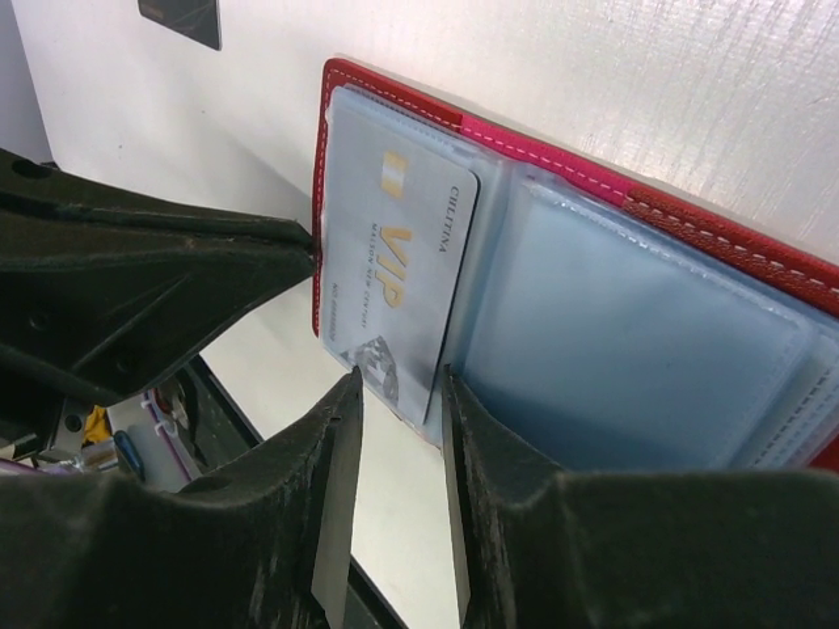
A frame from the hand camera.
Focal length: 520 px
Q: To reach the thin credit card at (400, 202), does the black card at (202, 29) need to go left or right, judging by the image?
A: right
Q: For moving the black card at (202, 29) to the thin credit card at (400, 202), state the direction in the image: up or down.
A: down
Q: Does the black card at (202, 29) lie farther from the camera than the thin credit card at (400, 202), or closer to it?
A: farther
